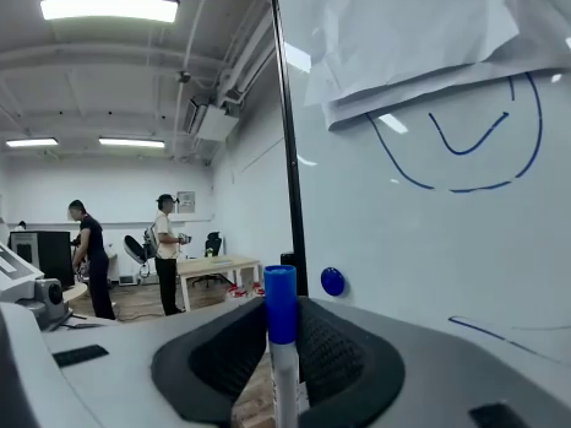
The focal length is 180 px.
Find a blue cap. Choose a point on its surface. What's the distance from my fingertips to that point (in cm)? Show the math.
Where the fingertips would meet: pixel (270, 294), depth ≈ 10.7 cm
Blue cap: pixel (281, 277), depth ≈ 9.7 cm
Ahead = object depth − fingertip depth = 9.7 − 10.7 = -1.0 cm
Right of the fingertips ≈ 0.6 cm
Down from the fingertips ≈ -1.5 cm
Total distance = √(ahead² + right² + down²) = √((-1.0)² + 0.6² + (-1.5)²) = 1.9 cm
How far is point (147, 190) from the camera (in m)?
3.753
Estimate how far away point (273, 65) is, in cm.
209.3
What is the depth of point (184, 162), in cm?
421.6
